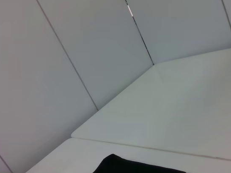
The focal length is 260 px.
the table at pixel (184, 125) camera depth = 63.9cm
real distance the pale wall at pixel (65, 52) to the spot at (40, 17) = 14.8cm
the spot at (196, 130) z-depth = 59.6cm
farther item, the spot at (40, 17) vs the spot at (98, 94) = The spot at (98, 94)
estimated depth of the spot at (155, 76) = 108.7cm
